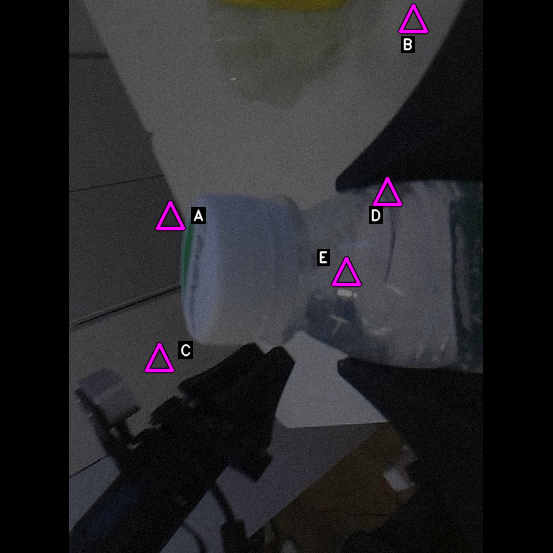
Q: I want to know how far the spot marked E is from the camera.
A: around 10 centimetres
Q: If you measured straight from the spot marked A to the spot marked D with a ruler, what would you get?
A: around 140 centimetres
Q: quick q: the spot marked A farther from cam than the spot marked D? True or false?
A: true
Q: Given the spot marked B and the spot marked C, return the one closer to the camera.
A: the spot marked B
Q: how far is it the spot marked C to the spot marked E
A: around 123 centimetres
